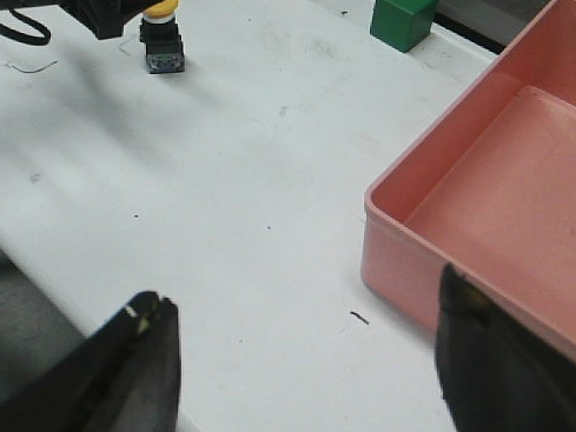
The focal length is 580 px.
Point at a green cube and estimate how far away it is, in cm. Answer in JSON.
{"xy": [405, 7], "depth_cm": 58.6}
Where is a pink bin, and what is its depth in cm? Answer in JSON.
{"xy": [536, 187], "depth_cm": 50.4}
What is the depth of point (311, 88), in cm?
57.7
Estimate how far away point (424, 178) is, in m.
0.457
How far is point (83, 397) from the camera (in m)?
0.076
